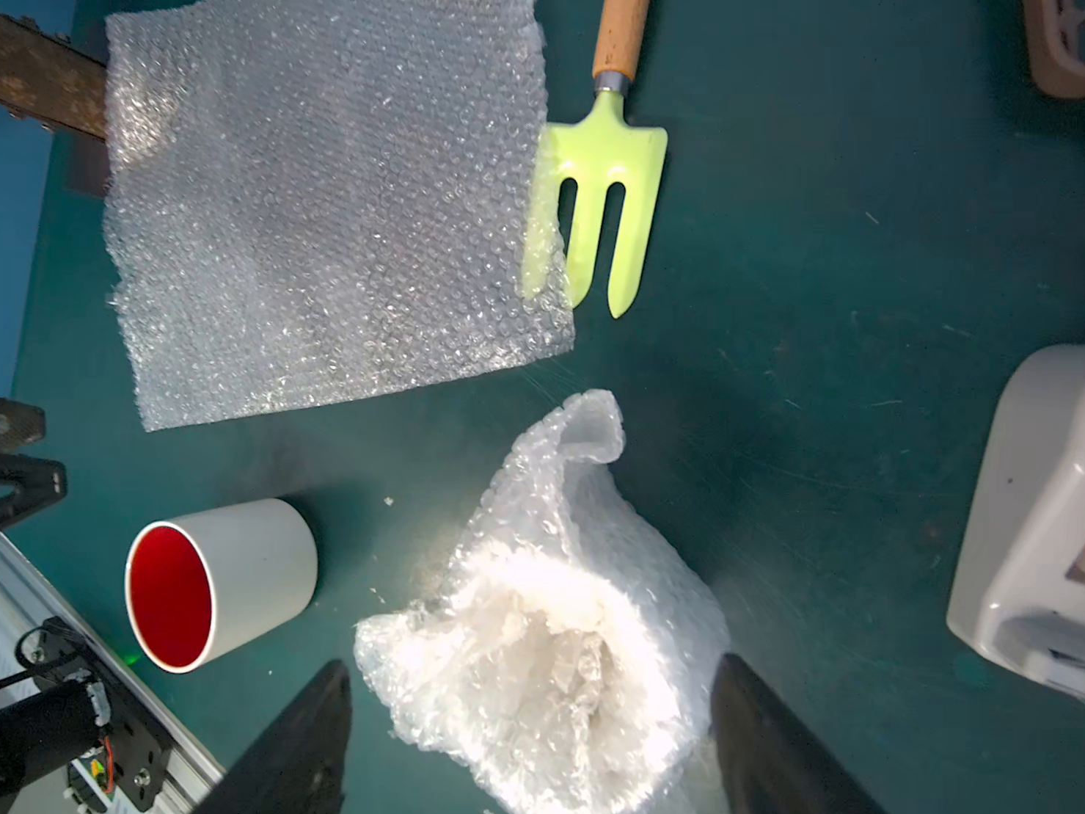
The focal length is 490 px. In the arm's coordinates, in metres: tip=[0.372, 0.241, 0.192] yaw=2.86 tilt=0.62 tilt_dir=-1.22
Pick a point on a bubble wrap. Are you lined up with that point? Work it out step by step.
Bubble wrap: at (326, 133)
Spot straight below the gripper: (612, 591)
Gap right in the picture: about -0.222 m
Gap up in the picture: about 0.246 m
Picture right, in the arm's axes = (cos(yaw), sin(yaw)) = (cos(2.86), sin(2.86)) = (-0.961, 0.278)
Picture up, in the arm's axes = (-sin(yaw), cos(yaw)) = (-0.278, -0.961)
Move = gap right * picture right + gap up * picture up = -0.222 * (-0.961, 0.278) + 0.246 * (-0.278, -0.961) = (0.145, -0.298) m
Goal = tip + move = (0.372, 0.241) + (0.145, -0.298) = (0.517, -0.057) m
Distance to move = sqrt(0.145^2 + (-0.298)^2) = 0.331 m
Lined up (within 0.02 m)? 0.331 >= 0.02, so no
